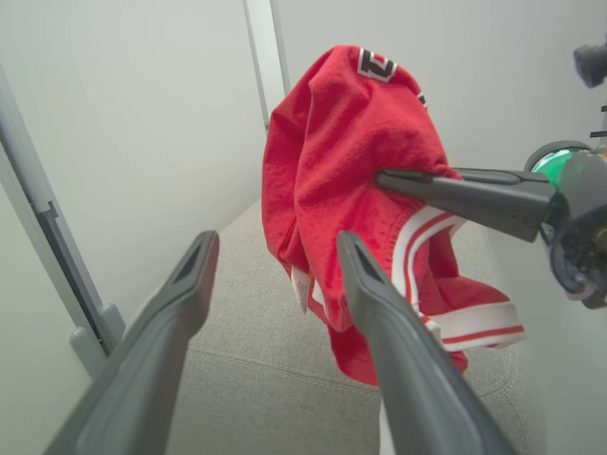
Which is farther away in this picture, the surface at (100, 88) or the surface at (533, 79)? the surface at (533, 79)
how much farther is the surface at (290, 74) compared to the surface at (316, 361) I'd say 97.4 centimetres.
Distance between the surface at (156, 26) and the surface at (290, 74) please Best guess: 63.7 centimetres.
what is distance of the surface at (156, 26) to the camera Close to 79.2 centimetres.
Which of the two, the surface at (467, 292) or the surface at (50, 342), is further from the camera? The surface at (50, 342) sits farther back.
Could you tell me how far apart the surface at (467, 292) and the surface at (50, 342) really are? About 71.6 centimetres, straight-line.
